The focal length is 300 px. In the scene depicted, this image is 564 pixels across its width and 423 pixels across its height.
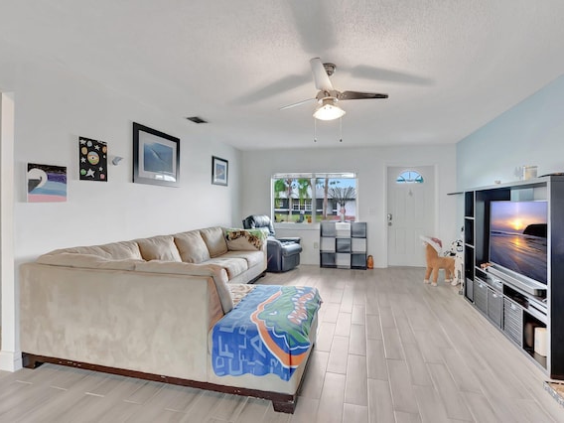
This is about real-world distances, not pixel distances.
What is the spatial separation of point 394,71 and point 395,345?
2.38m

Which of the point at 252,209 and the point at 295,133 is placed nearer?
the point at 295,133

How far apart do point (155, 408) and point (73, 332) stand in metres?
0.86

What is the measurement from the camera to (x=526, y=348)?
2.41 metres

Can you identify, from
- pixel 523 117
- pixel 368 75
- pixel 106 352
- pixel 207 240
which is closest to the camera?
pixel 106 352

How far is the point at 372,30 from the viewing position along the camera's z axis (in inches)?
77.7

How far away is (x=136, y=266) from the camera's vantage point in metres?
2.14

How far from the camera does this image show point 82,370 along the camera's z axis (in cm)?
233

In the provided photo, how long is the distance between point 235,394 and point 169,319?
0.64 metres

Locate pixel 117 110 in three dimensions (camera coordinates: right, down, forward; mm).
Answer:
(-1712, -1055, 3269)

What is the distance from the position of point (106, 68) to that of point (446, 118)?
388 cm

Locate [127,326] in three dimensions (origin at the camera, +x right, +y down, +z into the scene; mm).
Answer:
(-1032, 770, 2094)

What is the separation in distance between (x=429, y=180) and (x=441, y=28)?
4343mm

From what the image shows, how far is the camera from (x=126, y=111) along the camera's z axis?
3386mm

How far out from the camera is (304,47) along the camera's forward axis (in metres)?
2.20

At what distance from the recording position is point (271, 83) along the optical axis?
114 inches

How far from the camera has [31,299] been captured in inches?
91.7

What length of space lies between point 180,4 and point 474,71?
7.75 ft

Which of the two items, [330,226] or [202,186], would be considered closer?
[202,186]

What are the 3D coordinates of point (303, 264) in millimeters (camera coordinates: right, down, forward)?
(449, 1089, 6224)

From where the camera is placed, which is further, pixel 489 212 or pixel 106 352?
pixel 489 212

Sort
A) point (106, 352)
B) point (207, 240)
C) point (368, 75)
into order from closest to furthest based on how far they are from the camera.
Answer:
point (106, 352), point (368, 75), point (207, 240)

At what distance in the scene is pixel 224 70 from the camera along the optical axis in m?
2.62
